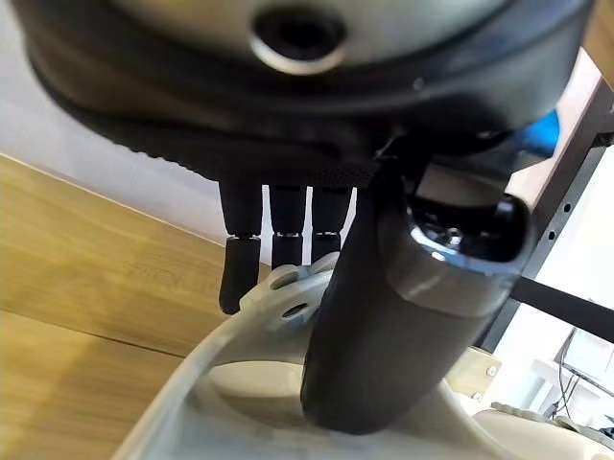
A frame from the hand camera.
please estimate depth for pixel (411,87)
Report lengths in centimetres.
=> 4.7
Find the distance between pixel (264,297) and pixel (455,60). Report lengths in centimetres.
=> 9.1
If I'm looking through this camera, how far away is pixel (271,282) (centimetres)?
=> 11.3
